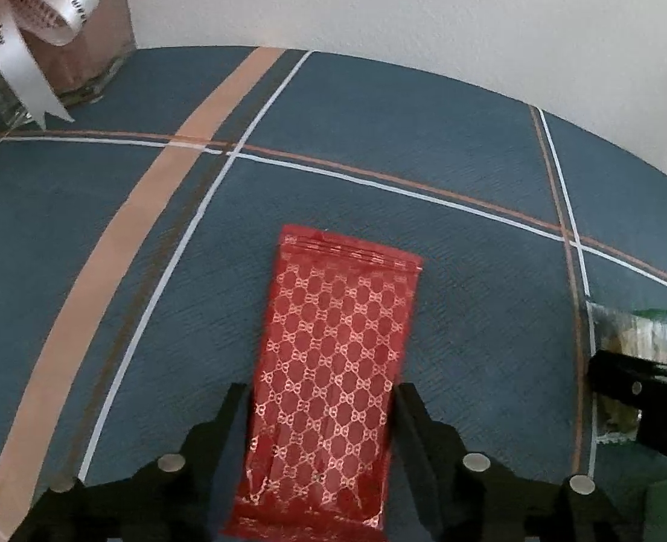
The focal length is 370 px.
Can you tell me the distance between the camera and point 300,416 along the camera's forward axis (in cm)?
11.2

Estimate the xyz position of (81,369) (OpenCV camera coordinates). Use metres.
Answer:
(-0.101, 0.038, 0.120)

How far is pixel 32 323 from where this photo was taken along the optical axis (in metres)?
0.127

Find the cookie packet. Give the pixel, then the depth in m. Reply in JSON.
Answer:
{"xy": [629, 331], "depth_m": 0.129}

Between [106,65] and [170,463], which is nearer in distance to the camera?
[170,463]

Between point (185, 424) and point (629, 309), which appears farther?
point (629, 309)

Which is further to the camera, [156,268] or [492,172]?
[492,172]

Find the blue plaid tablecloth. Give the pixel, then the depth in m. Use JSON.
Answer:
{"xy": [411, 137], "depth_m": 0.212}

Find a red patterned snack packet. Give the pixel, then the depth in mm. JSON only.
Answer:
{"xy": [339, 318], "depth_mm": 131}

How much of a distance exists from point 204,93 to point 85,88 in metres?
0.113

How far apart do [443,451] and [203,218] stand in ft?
0.461

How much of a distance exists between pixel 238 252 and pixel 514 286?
12.7 centimetres

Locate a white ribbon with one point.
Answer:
(21, 69)

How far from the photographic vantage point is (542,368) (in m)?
0.137

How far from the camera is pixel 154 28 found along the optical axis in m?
0.266

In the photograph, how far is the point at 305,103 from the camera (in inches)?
8.84

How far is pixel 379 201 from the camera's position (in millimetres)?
179

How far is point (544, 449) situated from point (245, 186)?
18.2cm

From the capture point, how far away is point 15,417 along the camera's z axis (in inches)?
4.05

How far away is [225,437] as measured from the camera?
8.4 cm

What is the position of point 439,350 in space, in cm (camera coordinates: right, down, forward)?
(4.2, 3.1, 13.9)
